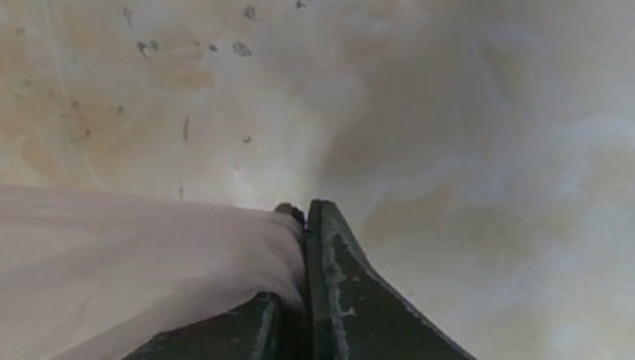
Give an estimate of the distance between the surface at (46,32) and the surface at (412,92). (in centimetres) Approx. 7.7 centimetres
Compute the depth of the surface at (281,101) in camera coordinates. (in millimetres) Approx. 152 millimetres
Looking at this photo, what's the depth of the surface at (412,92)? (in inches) Approx. 5.6 inches
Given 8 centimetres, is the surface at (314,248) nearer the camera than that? No
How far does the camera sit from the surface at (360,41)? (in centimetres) Approx. 14.1 centimetres
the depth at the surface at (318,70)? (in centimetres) Approx. 14.6 centimetres
